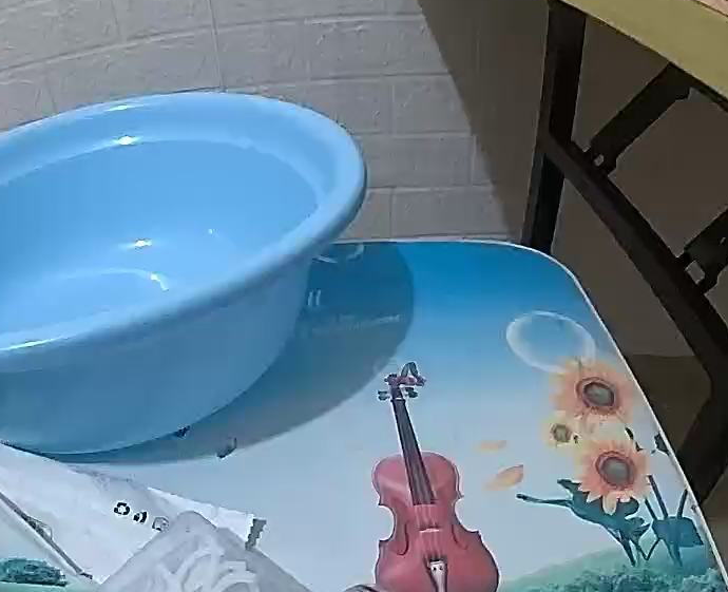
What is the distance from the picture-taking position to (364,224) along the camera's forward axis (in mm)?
846

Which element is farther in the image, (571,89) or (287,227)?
(571,89)

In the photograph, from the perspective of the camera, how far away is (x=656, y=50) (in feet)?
0.666

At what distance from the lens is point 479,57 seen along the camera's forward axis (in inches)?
28.72

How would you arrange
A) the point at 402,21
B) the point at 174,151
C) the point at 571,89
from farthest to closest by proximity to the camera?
the point at 402,21, the point at 571,89, the point at 174,151

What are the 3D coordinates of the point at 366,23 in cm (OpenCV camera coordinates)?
(1.4, -31.2, 69.2)

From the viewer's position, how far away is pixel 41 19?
0.620m

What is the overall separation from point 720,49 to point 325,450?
0.216 metres

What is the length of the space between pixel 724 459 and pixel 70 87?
2.433 feet

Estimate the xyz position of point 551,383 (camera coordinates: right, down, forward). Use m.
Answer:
(0.092, 0.039, 0.306)

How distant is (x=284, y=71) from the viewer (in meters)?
0.713

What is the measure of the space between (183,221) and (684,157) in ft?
2.223

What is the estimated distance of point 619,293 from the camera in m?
0.962

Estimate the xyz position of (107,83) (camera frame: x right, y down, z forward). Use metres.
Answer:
(-0.280, -0.260, 0.683)

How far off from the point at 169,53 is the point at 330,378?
1.735 ft

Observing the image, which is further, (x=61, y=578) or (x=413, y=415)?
(x=413, y=415)

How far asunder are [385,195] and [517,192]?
0.177 meters

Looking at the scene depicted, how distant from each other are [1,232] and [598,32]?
567mm

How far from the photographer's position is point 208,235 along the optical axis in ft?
1.233

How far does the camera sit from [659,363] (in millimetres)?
1060

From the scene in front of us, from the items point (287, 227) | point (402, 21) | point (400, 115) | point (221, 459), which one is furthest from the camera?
point (400, 115)

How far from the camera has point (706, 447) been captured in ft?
1.336

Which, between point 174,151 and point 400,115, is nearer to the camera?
point 174,151
